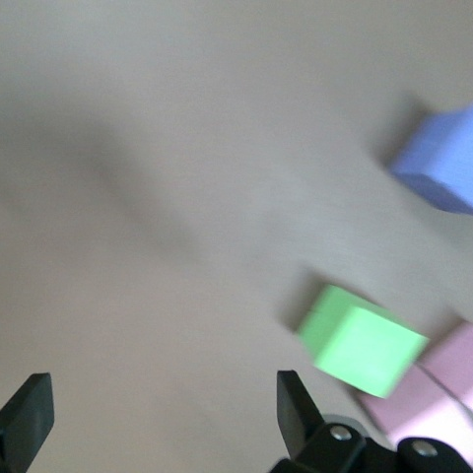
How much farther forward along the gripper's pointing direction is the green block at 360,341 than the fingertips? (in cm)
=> 12.9 cm
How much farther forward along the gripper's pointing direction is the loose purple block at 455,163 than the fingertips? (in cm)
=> 11.9 cm
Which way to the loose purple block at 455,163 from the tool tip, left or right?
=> Right
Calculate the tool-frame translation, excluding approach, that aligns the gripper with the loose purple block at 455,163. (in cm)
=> 20.4 cm to the right, then 10.1 cm up
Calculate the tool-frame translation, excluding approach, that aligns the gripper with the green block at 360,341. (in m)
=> 0.145 m to the right, then 0.037 m down
